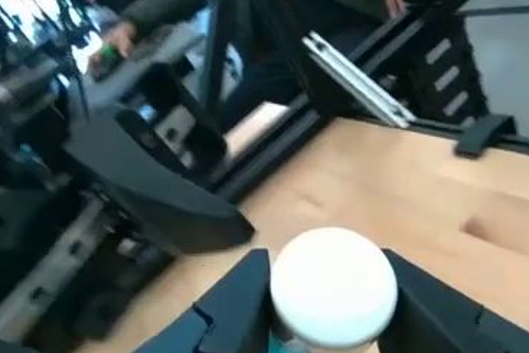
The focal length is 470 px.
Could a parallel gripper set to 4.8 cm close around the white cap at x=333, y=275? yes
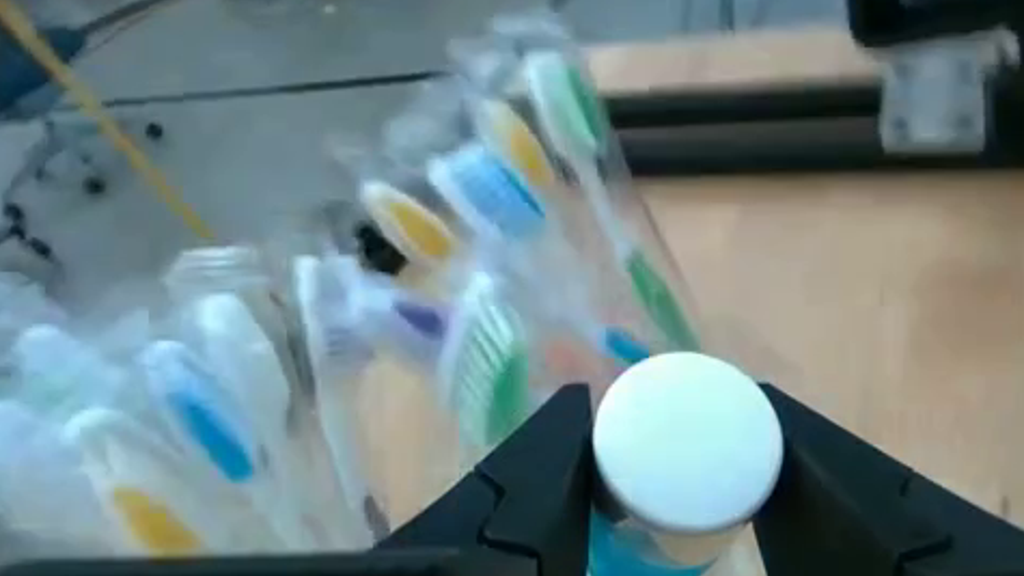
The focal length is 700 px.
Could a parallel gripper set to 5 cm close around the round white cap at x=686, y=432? yes
